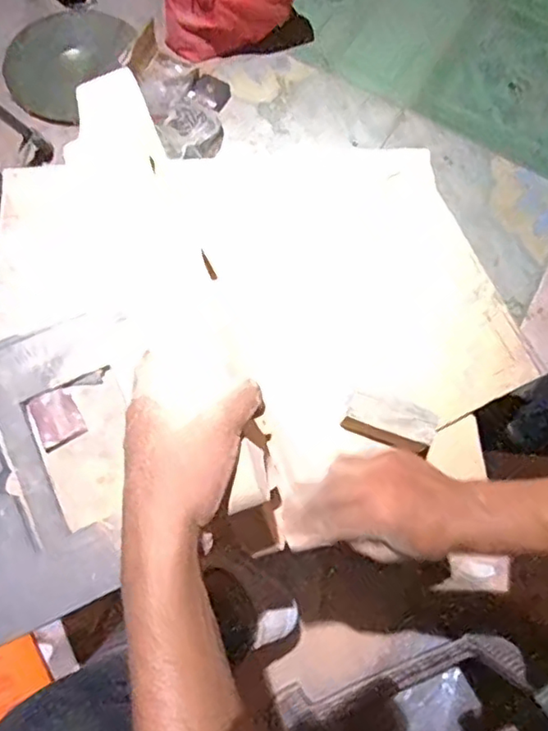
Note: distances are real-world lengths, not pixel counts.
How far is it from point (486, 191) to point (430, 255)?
1.856 ft

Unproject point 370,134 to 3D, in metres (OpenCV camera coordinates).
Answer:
(0.197, -0.473, 1.217)

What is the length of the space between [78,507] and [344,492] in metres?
0.28

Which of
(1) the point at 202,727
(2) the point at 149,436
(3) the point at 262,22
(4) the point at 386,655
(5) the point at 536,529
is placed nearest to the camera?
(1) the point at 202,727

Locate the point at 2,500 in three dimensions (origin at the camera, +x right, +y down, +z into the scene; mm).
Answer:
(-264, 131, 577)

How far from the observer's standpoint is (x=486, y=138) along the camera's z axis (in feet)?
4.08

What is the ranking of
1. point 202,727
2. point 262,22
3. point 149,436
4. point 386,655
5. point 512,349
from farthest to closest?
point 262,22, point 386,655, point 512,349, point 149,436, point 202,727

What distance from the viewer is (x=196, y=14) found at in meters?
1.17

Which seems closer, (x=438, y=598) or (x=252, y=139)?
(x=438, y=598)

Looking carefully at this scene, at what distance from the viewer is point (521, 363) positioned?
63.6 cm

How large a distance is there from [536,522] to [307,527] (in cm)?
16.7

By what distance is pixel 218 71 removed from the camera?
4.109 feet

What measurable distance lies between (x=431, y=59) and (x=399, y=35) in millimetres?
87

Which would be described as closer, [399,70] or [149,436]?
[149,436]

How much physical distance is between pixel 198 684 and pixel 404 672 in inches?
23.89

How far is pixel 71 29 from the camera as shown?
3.838 feet

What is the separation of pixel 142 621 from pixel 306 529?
7.72 inches

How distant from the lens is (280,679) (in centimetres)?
90.3

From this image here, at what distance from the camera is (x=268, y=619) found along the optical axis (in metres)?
0.70

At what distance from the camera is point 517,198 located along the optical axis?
1138 mm

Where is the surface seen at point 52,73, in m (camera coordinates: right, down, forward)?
(-0.445, -0.587, 1.199)

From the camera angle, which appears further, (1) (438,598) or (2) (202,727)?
(1) (438,598)

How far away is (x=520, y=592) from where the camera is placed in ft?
3.01
